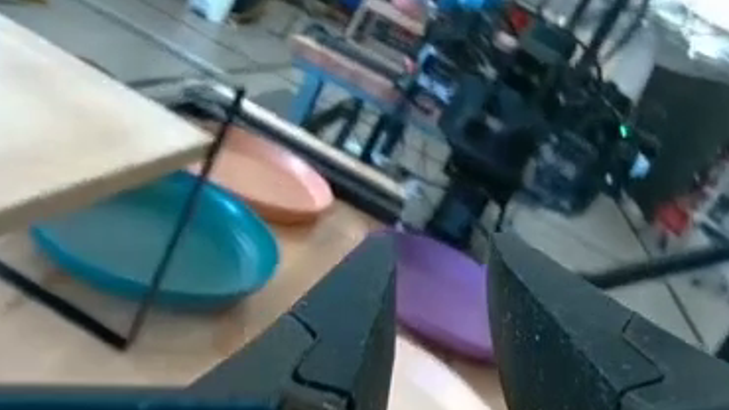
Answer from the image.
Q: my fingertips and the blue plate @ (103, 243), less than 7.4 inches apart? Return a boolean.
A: False
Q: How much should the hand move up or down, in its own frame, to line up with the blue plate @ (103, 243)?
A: 6.5 inches down
